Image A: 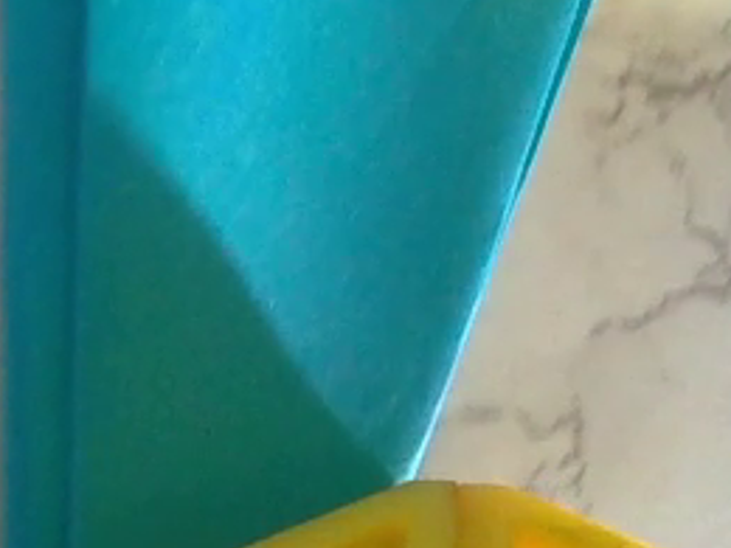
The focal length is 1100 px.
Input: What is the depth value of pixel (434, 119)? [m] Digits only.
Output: 0.09
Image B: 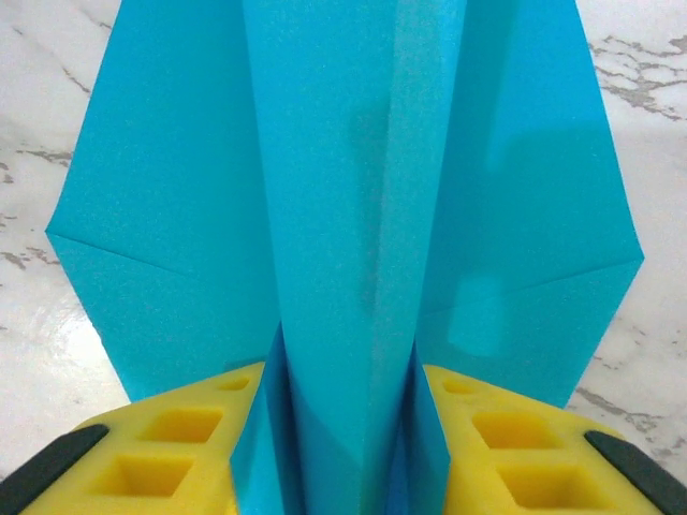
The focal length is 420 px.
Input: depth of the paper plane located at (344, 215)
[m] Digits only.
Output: 0.06
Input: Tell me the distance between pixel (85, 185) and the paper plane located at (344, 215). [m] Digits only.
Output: 0.06
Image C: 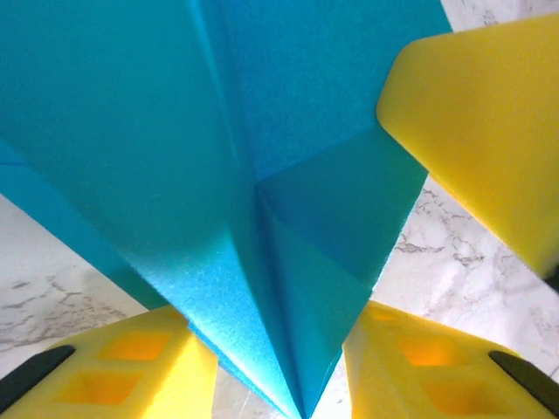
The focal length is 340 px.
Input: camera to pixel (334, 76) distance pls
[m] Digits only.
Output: 0.07
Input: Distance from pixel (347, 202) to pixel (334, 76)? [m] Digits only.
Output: 0.03
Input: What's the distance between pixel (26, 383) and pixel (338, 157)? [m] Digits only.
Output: 0.07
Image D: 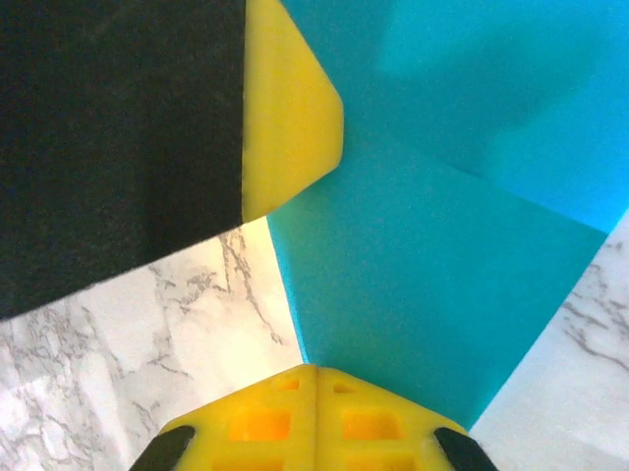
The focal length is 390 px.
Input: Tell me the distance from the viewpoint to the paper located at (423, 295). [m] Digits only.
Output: 0.08
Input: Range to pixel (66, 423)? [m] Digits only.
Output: 0.15
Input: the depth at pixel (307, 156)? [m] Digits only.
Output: 0.07
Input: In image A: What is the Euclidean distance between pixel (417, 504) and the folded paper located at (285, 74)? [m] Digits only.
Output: 0.03
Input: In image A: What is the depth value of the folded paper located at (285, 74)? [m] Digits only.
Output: 0.08
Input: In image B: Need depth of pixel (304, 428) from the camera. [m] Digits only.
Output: 0.08
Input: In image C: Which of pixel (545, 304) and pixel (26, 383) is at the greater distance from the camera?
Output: pixel (545, 304)
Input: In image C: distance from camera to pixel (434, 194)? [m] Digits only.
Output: 0.15
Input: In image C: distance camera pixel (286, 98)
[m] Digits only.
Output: 0.07
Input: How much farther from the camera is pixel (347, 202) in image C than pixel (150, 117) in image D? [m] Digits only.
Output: 0.02
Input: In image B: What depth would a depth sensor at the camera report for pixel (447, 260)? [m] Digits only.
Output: 0.09
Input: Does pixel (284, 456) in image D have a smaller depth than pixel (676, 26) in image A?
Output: yes
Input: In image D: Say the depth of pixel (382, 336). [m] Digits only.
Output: 0.09
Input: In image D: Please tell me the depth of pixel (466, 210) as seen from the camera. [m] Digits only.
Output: 0.08
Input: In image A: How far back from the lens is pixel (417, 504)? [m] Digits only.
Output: 0.09
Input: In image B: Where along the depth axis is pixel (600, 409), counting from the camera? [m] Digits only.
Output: 0.10
